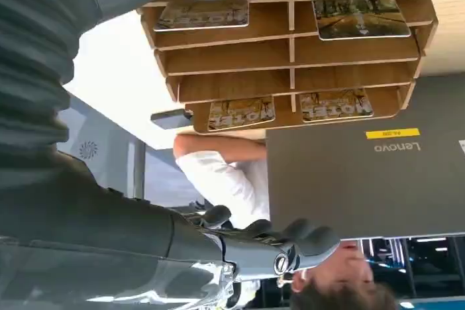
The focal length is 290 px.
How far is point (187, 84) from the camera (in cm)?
24.9
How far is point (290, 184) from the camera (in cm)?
37.2
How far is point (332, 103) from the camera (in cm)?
22.9
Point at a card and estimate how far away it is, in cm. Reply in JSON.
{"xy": [351, 18], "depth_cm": 17.4}
